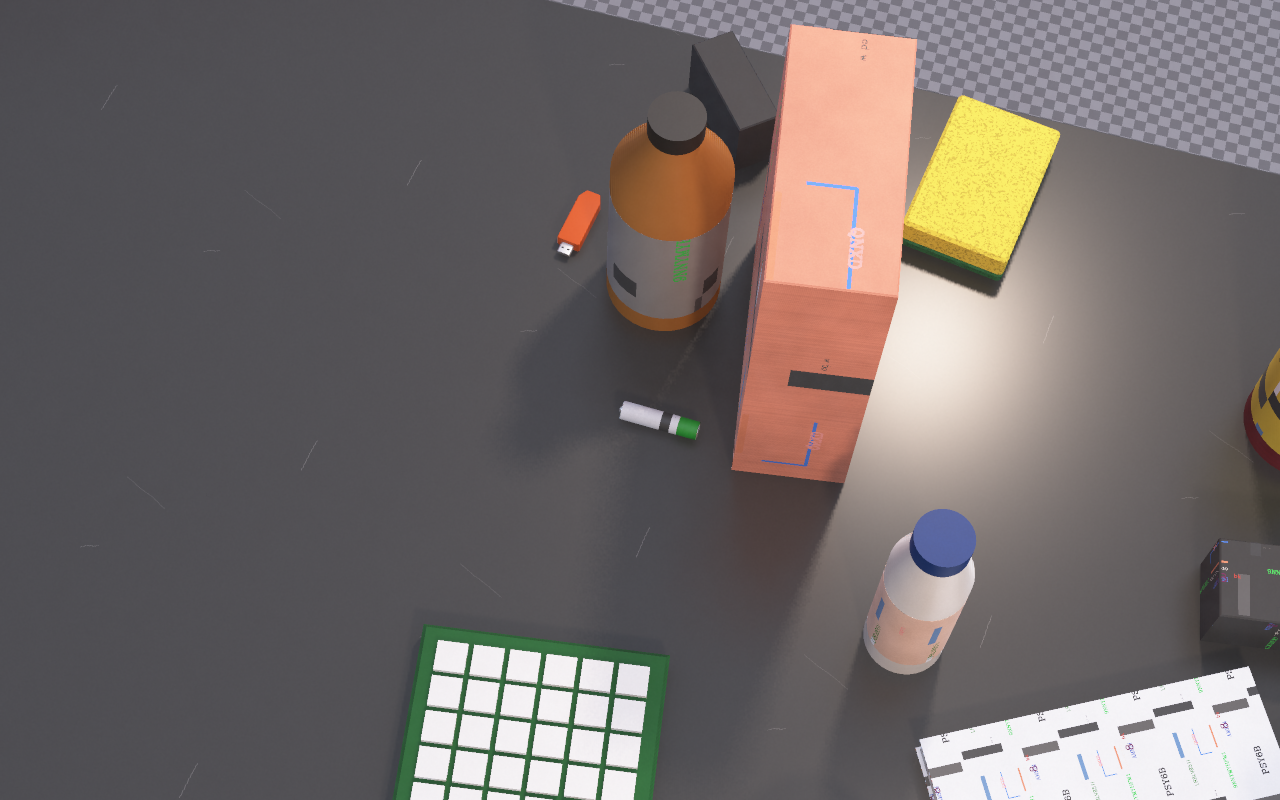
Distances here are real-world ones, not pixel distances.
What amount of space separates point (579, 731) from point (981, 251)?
36.1 cm

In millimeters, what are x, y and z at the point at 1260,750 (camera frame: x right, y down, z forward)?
(319, 180, 1098)

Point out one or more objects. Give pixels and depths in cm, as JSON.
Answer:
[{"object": "plug", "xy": [578, 223], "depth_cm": 123.1}]

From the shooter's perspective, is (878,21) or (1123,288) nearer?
(1123,288)

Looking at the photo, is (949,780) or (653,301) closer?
(949,780)

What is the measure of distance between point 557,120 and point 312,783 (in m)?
0.422

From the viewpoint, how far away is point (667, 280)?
3.802ft

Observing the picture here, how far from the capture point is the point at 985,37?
2.223 metres

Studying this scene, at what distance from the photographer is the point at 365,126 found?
4.152 feet

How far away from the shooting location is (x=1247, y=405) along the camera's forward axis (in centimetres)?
119.5

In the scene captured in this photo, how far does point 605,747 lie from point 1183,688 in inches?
11.91

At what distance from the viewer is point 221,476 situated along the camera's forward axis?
1164 millimetres

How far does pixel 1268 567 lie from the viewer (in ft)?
3.665

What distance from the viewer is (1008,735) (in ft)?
3.600

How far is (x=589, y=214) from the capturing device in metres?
1.234

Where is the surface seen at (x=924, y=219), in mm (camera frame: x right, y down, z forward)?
(163, -103, 1221)

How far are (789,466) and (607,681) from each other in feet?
0.520

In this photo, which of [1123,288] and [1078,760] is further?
[1123,288]
